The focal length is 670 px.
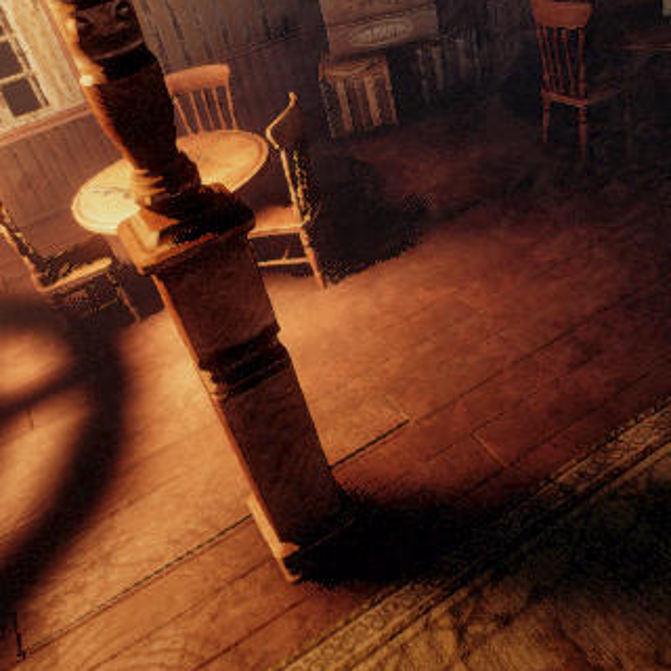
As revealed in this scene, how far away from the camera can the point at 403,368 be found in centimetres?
380

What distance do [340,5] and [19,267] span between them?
148 inches

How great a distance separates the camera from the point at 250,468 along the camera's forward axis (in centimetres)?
257

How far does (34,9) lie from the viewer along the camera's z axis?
569 cm

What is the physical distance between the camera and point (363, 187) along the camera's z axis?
559 centimetres

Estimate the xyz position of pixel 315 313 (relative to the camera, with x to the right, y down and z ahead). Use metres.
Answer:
(-0.12, -0.17, 4.38)

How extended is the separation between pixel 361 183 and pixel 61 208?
10.2 ft

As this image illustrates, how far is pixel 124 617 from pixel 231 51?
5.51 meters

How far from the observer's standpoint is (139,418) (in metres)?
4.00

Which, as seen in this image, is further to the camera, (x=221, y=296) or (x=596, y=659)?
(x=596, y=659)

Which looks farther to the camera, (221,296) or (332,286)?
(332,286)

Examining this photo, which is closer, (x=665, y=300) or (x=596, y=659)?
(x=596, y=659)

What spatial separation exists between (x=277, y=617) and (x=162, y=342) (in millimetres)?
2204

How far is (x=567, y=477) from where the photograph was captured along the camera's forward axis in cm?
299

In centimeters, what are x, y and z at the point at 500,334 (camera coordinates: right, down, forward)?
(94, -2, 382)

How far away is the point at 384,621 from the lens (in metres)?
2.70

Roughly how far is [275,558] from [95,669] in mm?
820

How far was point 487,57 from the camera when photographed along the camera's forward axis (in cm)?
670

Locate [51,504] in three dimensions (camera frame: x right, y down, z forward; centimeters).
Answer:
(-148, 86, 364)

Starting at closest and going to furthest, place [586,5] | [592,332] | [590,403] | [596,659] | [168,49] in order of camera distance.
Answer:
[596,659], [590,403], [592,332], [586,5], [168,49]

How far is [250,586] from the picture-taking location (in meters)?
2.99

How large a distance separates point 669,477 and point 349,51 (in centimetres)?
505

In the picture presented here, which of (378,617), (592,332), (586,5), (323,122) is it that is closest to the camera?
(378,617)
